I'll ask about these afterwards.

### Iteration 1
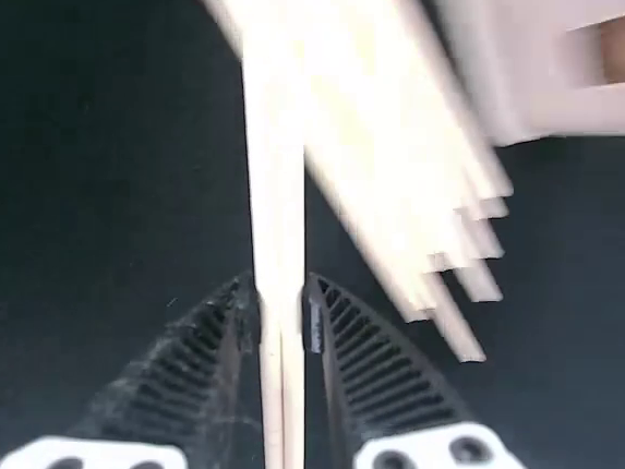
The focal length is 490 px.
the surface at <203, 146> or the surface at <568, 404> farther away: the surface at <568, 404>
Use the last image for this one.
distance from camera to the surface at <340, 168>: 9.3 in
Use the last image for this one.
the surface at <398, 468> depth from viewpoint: 3.1 in

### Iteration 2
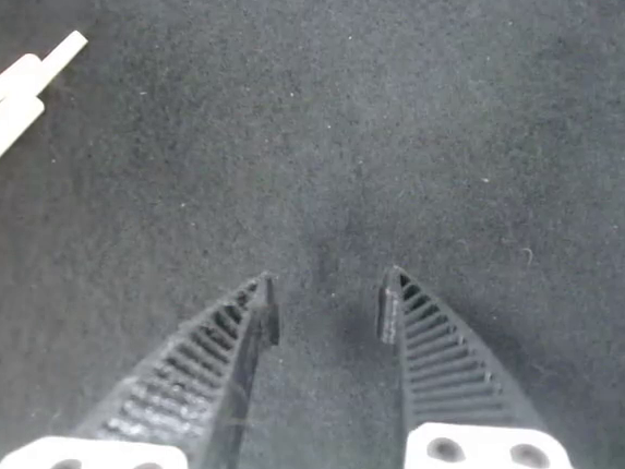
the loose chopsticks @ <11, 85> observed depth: 6.2 in
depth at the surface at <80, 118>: 6.1 in
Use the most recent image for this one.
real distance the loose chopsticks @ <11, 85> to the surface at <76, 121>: 1.0 in
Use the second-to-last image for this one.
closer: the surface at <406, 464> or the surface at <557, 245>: the surface at <406, 464>
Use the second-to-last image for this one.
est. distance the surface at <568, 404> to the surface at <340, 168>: 8.3 in
